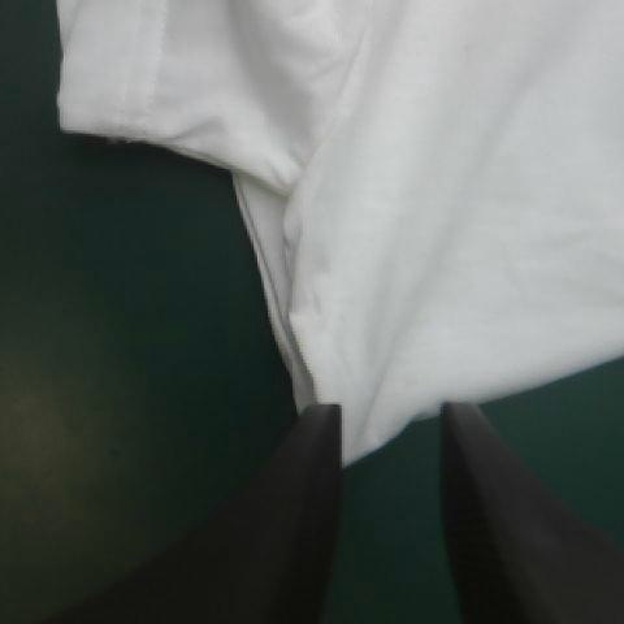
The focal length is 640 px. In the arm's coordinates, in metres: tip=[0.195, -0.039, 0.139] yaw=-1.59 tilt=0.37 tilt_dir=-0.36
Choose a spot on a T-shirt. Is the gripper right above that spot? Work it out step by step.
T-shirt: at (497, 195)
Spot straight below the gripper: (371, 397)
Gap right in the picture ≈ 0.041 m
Gap up in the picture ≈ 0.055 m
Picture right, in the arm's axes = (cos(yaw), sin(yaw)) = (cos(-1.59), sin(-1.59)) = (-0.019, -1.000)
Picture up, in the arm's axes = (-sin(yaw), cos(yaw)) = (1.000, -0.019)
Move = gap right × picture right + gap up × picture up = 0.041 × (-0.019, -1.000) + 0.055 × (1.000, -0.019) = (0.054, -0.042) m
Target = tip + move = (0.195, -0.039) + (0.054, -0.042) = (0.249, -0.081) m
Length of the move = √(0.054² + (-0.042)²) = 0.068 m
Lined up (within 0.02 m)? 0.068 ≥ 0.02, so no
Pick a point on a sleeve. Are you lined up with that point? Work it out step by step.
Sleeve: at (232, 83)
Spot straight below the gripper: (371, 397)
Gap right in the picture ≈ -0.033 m
Gap up in the picture ≈ 0.082 m
Picture right, in the arm's axes = (cos(yaw), sin(yaw)) = (cos(-1.59), sin(-1.59)) = (-0.019, -1.000)
Picture up, in the arm's axes = (-sin(yaw), cos(yaw)) = (1.000, -0.019)
Move = gap right × picture right + gap up × picture up = -0.033 × (-0.019, -1.000) + 0.082 × (1.000, -0.019) = (0.083, 0.031) m
Target = tip + move = (0.195, -0.039) + (0.083, 0.031) = (0.278, -0.008) m
Length of the move = √(0.083² + 0.031²) = 0.089 m
Lined up (within 0.02 m)? 0.089 ≥ 0.02, so no
